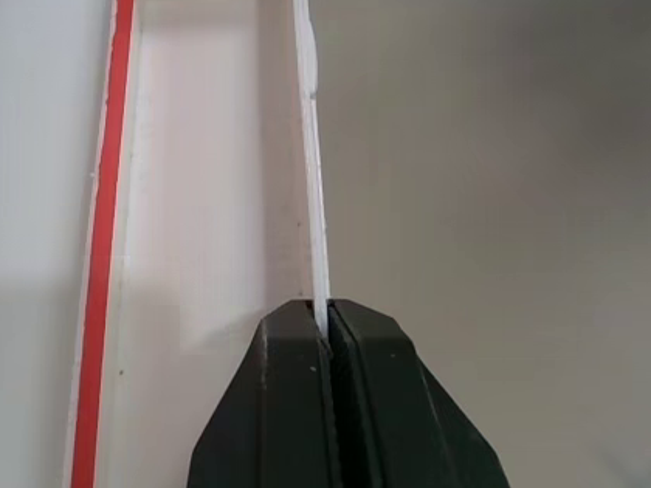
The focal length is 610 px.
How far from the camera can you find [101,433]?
0.100 meters

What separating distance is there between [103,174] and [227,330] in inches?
1.71

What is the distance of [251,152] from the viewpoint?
0.441ft

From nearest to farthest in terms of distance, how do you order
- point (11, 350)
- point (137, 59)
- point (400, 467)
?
point (400, 467)
point (11, 350)
point (137, 59)

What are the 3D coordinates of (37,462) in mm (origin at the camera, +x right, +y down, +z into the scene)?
(-48, 36, 96)

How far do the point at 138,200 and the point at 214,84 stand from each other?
0.118 feet

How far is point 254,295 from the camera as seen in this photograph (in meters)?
0.116

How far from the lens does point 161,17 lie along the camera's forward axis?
0.153 meters

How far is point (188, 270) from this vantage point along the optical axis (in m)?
0.118

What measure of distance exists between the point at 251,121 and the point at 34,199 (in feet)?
0.162

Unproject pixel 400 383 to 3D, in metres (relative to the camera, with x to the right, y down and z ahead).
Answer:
(0.009, 0.016, 0.071)

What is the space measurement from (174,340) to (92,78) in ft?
0.219

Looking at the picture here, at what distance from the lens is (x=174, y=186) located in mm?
129

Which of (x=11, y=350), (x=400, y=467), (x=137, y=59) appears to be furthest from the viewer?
(x=137, y=59)

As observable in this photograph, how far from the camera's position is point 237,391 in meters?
0.069

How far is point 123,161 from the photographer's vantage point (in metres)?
0.129

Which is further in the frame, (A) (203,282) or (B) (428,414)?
(A) (203,282)

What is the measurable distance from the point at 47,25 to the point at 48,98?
0.022 m

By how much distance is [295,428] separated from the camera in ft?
0.210

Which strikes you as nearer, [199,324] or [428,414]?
[428,414]

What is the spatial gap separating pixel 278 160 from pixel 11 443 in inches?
2.99

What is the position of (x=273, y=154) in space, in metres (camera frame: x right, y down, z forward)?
(-0.011, -0.019, 0.134)
